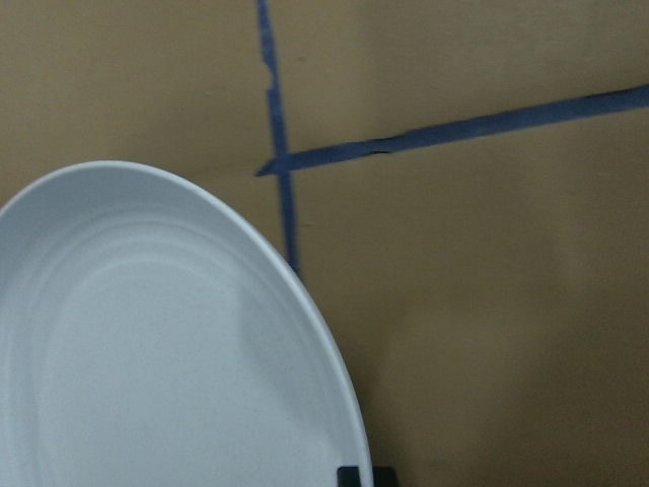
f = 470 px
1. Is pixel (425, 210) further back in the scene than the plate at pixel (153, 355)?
yes
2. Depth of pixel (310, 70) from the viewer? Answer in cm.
27.1
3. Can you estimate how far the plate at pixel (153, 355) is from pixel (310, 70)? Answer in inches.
6.9
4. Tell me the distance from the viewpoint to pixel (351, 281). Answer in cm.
26.5
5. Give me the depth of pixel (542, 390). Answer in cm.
22.8
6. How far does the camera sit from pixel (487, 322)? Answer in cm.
23.8
